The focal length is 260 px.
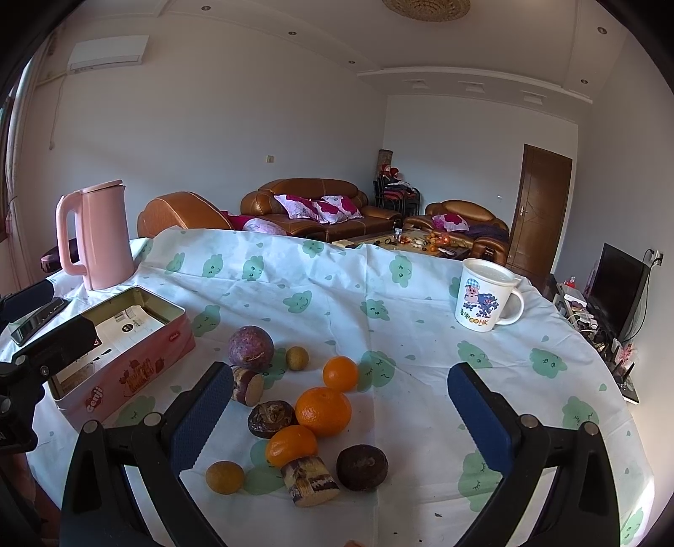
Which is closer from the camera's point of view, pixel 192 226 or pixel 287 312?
pixel 287 312

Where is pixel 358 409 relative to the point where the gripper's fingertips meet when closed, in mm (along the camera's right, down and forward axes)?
(16, 75, 95)

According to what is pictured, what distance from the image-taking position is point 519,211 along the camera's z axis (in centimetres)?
322.1

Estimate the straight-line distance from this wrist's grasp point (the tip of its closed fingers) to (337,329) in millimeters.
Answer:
216

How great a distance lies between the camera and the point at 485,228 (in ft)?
10.02

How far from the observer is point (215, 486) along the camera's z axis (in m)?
0.12

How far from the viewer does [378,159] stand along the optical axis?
14.230 feet

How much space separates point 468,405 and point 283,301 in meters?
0.35

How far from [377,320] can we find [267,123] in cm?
301.0

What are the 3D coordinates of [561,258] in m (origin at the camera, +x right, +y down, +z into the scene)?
(3.429, -0.483, 2.898)

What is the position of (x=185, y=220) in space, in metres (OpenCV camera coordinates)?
(-0.820, -0.367, 1.157)

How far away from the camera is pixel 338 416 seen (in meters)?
0.18

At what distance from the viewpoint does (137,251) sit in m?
0.48

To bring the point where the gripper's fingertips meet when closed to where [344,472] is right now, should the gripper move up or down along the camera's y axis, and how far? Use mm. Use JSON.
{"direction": "down", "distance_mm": 93}

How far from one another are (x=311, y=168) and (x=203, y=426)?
3613 millimetres

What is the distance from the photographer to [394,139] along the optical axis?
13.514ft

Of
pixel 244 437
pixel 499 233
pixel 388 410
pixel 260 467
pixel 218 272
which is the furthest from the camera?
pixel 499 233

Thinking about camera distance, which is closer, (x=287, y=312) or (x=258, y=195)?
(x=287, y=312)

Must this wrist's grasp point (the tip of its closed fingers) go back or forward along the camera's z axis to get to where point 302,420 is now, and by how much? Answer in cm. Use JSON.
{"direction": "forward", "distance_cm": 5.5}

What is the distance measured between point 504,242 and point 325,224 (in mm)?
2368

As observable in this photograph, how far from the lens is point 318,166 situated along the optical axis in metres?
3.31

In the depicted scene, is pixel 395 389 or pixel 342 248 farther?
pixel 342 248

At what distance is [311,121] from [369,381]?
356.7 centimetres

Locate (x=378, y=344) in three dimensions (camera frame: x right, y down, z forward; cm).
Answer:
(4.9, 6.9, 31.8)

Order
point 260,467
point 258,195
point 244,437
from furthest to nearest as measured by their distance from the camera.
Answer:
point 258,195 → point 244,437 → point 260,467

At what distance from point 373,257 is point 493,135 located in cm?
429.2

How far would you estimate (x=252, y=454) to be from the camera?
169mm
